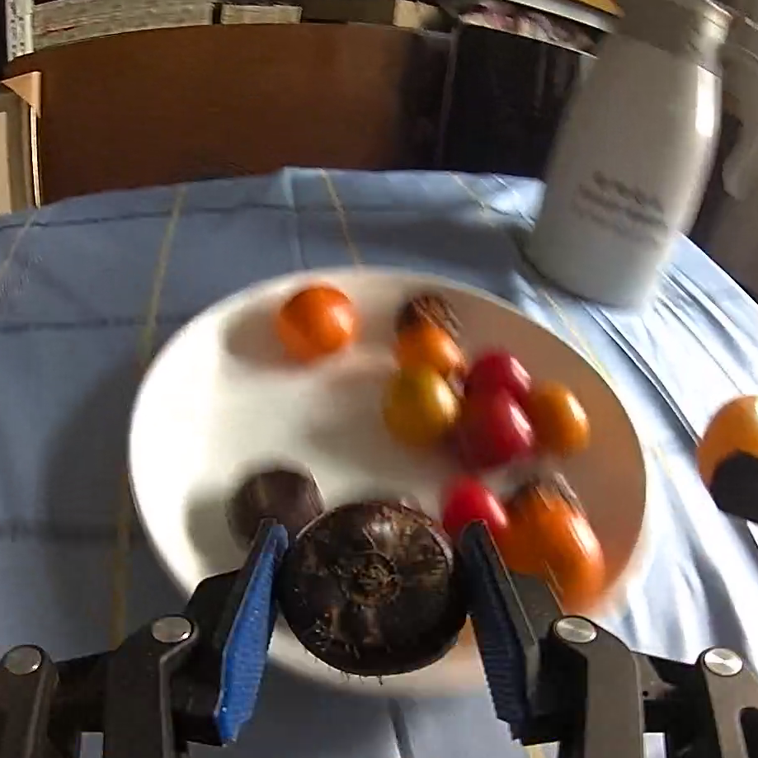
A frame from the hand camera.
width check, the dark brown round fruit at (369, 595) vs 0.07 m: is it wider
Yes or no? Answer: no
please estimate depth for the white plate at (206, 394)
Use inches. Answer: Roughly 10.0 in.
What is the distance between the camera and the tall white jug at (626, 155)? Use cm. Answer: The tall white jug at (626, 155) sits about 32.6 cm away.
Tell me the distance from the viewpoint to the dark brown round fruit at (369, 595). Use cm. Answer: Around 10.2 cm.
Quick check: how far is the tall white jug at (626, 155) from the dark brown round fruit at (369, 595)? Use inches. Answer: My estimate is 15.1 in.
